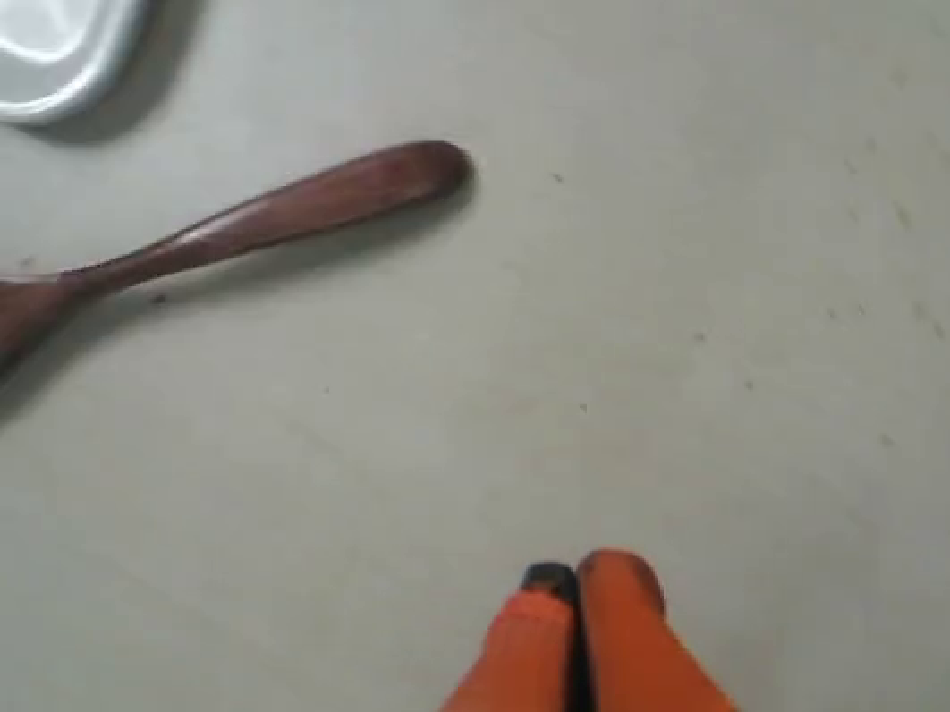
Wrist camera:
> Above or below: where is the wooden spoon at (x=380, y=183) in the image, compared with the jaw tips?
Above
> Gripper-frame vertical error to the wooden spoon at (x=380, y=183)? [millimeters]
Up by 47 millimeters
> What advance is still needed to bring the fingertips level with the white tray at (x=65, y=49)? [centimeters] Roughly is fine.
Approx. 15 centimeters
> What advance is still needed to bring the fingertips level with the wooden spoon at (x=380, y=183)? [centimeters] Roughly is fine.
Approx. 11 centimeters
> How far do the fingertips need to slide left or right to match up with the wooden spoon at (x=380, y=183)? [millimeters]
Left by 46 millimeters
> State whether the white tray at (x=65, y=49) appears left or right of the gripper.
Left
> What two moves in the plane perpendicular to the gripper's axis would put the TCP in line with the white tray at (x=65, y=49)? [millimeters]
Left by 132 millimeters, up by 77 millimeters
